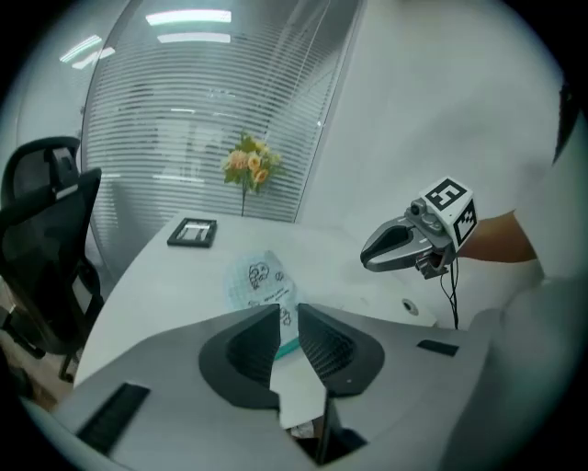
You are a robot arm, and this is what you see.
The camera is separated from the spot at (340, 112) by 46.8 centimetres.
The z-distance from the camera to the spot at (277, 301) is 22.6 centimetres.
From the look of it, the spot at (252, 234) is 48.2 centimetres from the camera.
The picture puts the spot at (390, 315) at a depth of 30.4 centimetres.
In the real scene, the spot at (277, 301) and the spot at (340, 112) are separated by 73.3 centimetres, point to point.
